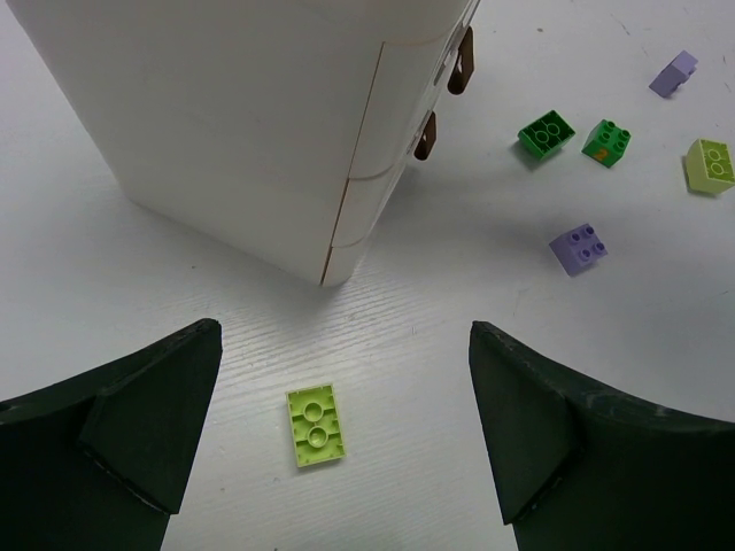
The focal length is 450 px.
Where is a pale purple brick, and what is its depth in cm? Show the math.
Location: (578, 247)
Endpoints: (559, 261), (596, 236)
Span in pixels = sqrt((596 - 559)**2 + (261 - 236)**2) = 45 px
True span ~ 3.7 cm
Depth = focal length * true span / span in pixels = 450 * 3.7 / 45 = 37.0 cm
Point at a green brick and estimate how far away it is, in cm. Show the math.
Location: (312, 406)
Endpoints: (308, 388), (322, 461)
Span in pixels = sqrt((322 - 308)**2 + (461 - 388)**2) = 74 px
True span ~ 4.8 cm
Depth = focal length * true span / span in pixels = 450 * 4.8 / 74 = 29.2 cm
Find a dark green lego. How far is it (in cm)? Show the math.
Location: (609, 140)
Endpoints: (597, 160), (617, 126)
Span in pixels = sqrt((617 - 597)**2 + (160 - 126)**2) = 39 px
True span ~ 3.6 cm
Depth = focal length * true span / span in pixels = 450 * 3.6 / 39 = 41.5 cm
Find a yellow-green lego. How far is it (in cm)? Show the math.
Location: (710, 175)
Endpoints: (710, 140), (710, 193)
Span in pixels = 193 - 140 = 53 px
True span ~ 5.4 cm
Depth = focal length * true span / span in pixels = 450 * 5.4 / 53 = 45.8 cm
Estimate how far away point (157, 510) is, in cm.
10.6
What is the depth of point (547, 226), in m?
0.401
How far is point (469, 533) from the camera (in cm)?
30.4
